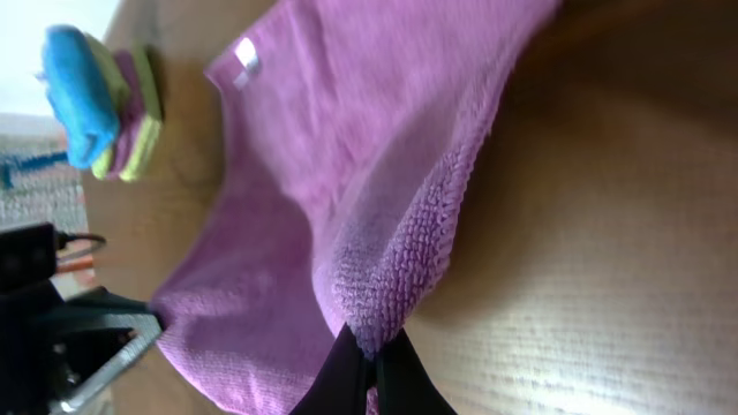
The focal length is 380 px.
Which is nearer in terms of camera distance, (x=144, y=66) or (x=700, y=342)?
(x=700, y=342)

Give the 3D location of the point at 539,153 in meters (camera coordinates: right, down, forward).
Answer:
(0.077, -0.023, 0.166)

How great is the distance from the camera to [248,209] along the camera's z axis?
31.3 cm

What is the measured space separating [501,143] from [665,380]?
0.11 m

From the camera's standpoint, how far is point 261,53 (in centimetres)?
30.3

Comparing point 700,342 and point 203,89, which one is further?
point 203,89

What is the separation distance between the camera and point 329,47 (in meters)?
0.25

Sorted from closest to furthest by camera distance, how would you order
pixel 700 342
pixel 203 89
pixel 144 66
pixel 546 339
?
pixel 700 342
pixel 546 339
pixel 203 89
pixel 144 66

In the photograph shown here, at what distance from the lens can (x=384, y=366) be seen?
0.07 metres

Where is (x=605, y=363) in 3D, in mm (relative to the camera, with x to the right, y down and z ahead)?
(100, 66, 154)

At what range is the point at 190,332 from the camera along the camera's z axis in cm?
23.2

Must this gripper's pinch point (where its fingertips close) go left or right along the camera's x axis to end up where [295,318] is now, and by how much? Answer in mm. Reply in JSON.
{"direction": "left", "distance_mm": 43}

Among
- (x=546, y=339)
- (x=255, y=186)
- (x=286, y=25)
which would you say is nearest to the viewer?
(x=546, y=339)

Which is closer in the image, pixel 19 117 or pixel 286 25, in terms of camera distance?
pixel 286 25

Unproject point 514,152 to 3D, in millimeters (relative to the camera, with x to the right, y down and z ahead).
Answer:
(69, -25, 173)

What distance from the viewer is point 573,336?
0.531 feet

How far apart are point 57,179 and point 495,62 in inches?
50.00

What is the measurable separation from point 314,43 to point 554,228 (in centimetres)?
19.1

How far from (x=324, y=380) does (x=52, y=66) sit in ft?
1.71

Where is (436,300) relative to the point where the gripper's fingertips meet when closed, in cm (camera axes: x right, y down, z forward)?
(4.0, 1.8, 11.6)

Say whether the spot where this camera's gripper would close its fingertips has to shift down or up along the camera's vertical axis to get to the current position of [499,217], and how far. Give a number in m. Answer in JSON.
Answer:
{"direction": "up", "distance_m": 0.029}

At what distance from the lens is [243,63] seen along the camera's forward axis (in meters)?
0.32

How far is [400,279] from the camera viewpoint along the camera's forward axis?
0.09 m

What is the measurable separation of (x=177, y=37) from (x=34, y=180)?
2.968ft

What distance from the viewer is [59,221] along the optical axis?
3.430 feet

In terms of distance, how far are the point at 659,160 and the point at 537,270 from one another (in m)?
0.06

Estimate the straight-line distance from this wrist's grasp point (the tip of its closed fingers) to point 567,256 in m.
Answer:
0.11
